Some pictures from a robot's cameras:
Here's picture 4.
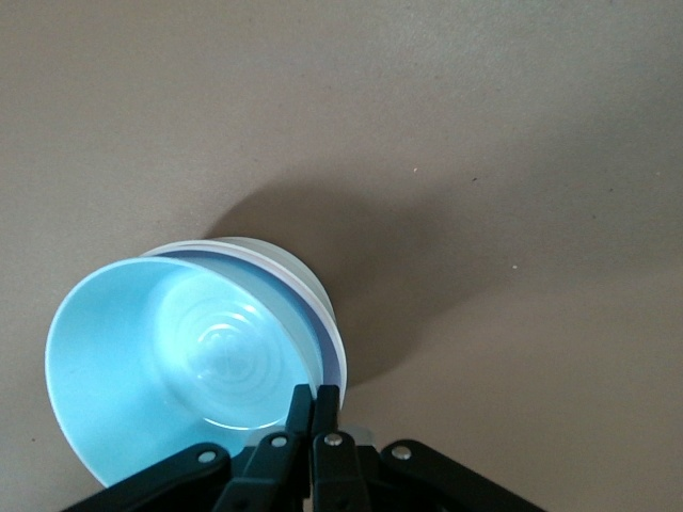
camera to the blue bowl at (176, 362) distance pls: I'd estimate 8.0 inches.
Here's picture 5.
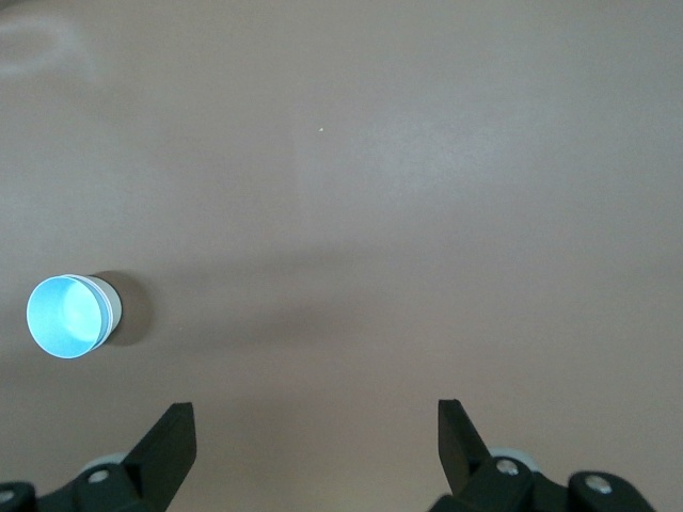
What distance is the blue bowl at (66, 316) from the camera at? Its depth is about 24.2 inches.
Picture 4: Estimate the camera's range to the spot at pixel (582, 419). About 8.6 inches.
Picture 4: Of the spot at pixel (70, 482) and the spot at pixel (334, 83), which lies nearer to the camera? The spot at pixel (334, 83) is nearer.
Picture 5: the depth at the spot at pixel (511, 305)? Estimated at 24.3 inches.
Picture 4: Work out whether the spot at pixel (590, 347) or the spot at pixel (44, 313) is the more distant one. That would be the spot at pixel (44, 313).
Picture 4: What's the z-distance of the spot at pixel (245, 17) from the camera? The camera is 7.1 inches from the spot at pixel (245, 17).
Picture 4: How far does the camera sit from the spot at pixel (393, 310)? Roughly 8.4 inches.
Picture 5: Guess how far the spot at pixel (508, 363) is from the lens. Estimated at 24.7 inches.
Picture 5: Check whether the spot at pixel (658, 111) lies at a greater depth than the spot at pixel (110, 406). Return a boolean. False
